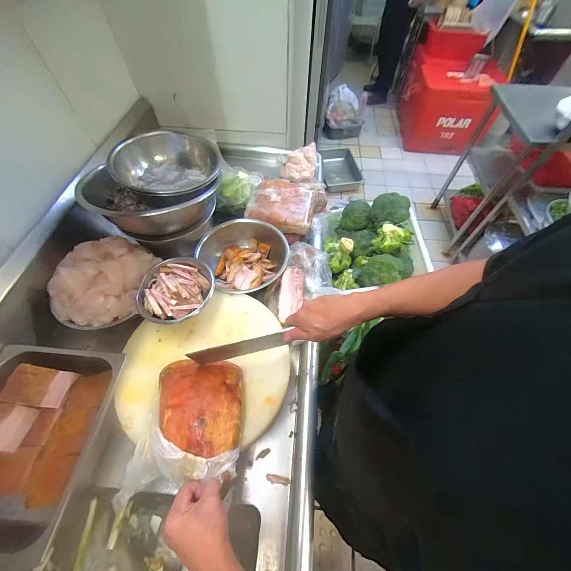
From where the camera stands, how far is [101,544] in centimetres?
59.9

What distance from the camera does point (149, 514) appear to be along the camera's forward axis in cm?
62.5

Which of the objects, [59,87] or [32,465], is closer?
[32,465]

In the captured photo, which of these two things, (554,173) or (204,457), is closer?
(204,457)

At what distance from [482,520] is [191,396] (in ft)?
1.396

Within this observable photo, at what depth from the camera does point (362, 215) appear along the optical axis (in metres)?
0.963

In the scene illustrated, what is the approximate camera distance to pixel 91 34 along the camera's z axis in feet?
2.571

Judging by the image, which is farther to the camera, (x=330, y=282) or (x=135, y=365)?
(x=330, y=282)

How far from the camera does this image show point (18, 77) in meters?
0.800

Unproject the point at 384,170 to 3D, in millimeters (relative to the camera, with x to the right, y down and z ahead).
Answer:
(878, -1022, 2294)

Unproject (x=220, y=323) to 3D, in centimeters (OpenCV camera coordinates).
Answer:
(-15.3, 9.0, 61.2)

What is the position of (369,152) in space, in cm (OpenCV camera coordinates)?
(80.2, -126.1, 246.7)

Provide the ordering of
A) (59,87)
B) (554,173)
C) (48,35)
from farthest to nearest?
(554,173)
(59,87)
(48,35)

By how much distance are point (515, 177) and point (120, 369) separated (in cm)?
180.2

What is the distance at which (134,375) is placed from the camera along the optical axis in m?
0.537

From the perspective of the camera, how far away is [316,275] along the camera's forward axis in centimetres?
70.6

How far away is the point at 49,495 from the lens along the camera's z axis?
468 mm

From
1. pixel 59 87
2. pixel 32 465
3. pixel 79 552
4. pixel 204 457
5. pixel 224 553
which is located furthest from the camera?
pixel 59 87

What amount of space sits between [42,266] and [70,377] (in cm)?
30.8

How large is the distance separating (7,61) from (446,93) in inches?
106.56

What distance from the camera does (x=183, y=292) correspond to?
593 mm

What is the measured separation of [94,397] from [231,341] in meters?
0.306

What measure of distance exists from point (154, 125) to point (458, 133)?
2401 mm
